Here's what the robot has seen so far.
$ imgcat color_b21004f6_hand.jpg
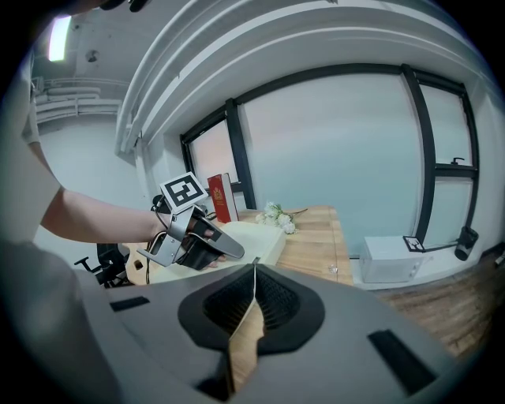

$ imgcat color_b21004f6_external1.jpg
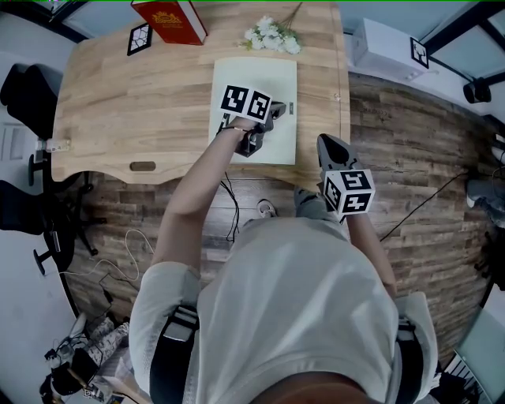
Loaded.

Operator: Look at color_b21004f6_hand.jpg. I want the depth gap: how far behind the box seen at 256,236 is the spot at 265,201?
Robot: about 862 mm
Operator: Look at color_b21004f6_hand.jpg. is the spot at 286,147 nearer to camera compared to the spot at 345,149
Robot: no
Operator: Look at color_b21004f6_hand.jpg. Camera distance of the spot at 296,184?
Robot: about 1002 mm
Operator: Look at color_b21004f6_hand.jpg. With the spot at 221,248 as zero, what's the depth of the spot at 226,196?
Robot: about 391 mm
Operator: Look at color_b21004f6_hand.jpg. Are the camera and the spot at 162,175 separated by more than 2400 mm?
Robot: no
